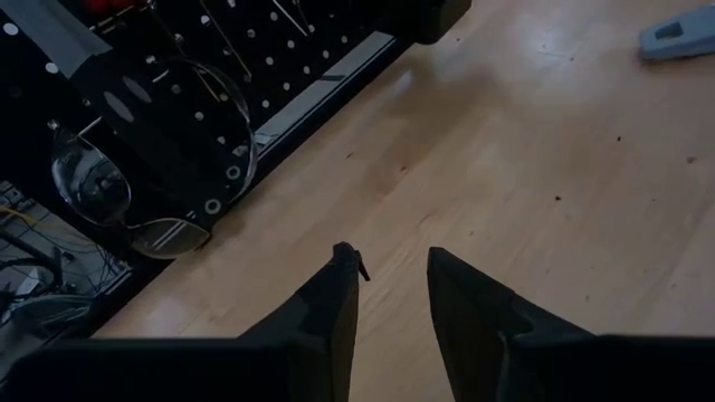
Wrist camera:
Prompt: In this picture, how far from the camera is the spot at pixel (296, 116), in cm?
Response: 42.2 cm.

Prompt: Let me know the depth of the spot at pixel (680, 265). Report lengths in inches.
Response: 6.2 in.

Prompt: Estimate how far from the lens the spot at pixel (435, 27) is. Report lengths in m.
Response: 0.345 m.

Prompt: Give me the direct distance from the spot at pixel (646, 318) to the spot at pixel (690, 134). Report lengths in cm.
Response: 11.9 cm.

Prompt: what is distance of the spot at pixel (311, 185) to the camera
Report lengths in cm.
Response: 34.7 cm.

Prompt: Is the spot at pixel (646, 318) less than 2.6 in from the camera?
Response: No.

